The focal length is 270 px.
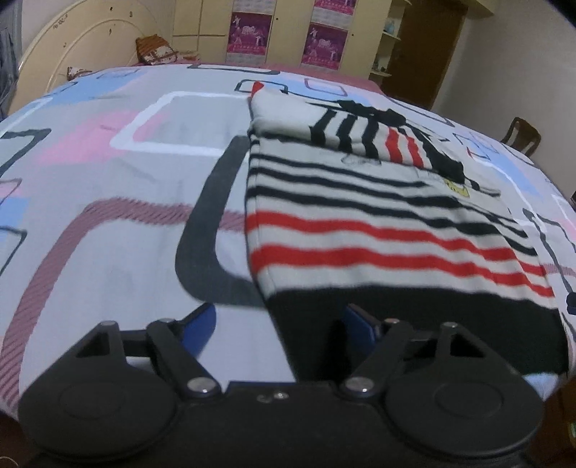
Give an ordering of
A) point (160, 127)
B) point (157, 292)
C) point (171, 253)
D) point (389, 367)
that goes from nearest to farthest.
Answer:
point (389, 367) < point (157, 292) < point (171, 253) < point (160, 127)

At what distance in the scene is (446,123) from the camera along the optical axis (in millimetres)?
655

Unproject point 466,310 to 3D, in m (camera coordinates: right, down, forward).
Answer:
(0.160, 0.056, 0.187)

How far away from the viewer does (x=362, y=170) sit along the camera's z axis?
320 mm

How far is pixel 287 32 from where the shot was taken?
1.97 metres

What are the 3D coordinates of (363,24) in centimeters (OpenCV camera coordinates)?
(79.8, -217.9, 186.5)

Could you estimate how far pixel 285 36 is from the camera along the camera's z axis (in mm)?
2007

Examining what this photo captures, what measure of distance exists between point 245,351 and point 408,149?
0.37 metres

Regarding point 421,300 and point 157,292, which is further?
point 421,300

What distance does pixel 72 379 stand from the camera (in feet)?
0.16

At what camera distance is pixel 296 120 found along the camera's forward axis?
1.133 ft

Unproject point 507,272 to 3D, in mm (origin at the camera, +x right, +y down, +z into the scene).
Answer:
(260, 32, 226)

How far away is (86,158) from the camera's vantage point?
23.5cm

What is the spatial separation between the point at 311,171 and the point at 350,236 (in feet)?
0.33

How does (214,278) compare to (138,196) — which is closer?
(214,278)

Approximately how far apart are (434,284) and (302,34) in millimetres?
2747

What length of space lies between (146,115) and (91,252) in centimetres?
26.4

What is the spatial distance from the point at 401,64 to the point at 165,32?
104.47 inches

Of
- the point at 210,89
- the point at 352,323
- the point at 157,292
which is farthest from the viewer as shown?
the point at 210,89

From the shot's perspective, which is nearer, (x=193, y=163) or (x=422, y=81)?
(x=193, y=163)

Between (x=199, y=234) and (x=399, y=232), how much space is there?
0.18 m

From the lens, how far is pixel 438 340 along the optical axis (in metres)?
0.08

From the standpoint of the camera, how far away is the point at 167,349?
0.07 metres
